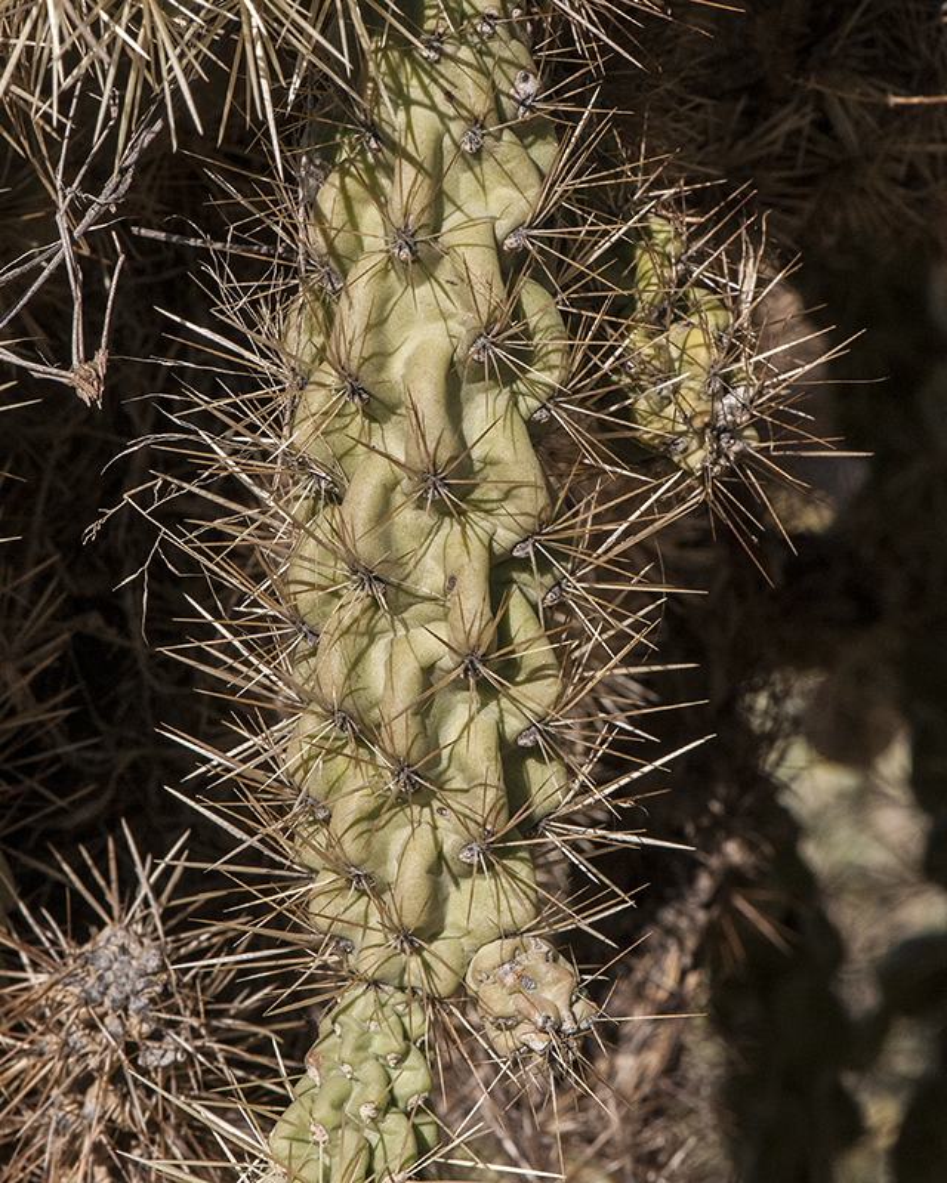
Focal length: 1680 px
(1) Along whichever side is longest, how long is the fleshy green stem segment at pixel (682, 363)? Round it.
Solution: Estimated 5 cm.
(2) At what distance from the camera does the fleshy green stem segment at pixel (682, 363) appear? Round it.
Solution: Close to 30 cm.
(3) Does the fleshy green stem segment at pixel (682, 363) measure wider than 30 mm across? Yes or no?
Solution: no
